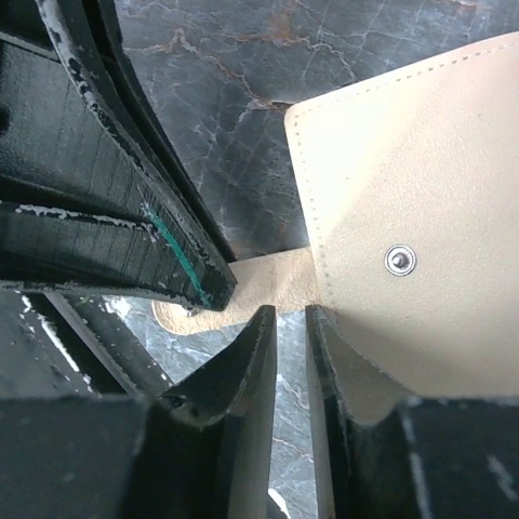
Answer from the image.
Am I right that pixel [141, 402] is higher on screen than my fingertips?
no
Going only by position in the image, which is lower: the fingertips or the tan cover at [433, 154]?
the fingertips
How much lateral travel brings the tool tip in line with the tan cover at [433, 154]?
39 mm right
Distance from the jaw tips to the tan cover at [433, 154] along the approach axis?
22 mm
